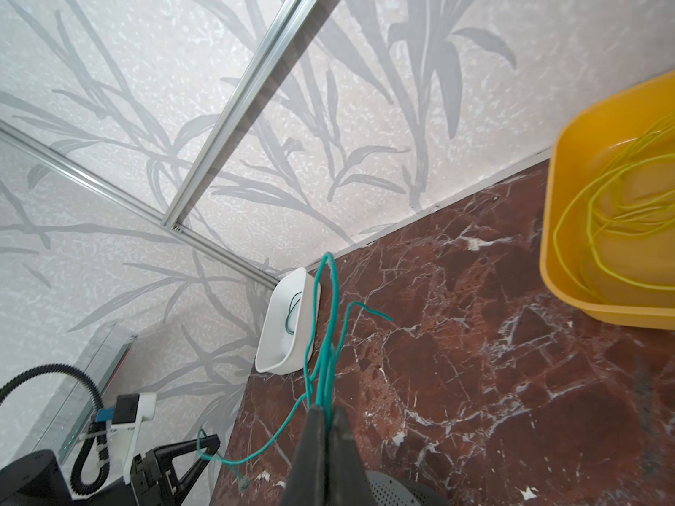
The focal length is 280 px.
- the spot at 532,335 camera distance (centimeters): 34.6
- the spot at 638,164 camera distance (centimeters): 34.1
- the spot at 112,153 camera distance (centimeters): 66.1
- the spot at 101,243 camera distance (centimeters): 72.7
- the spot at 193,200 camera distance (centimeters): 75.1
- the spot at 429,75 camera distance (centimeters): 42.4
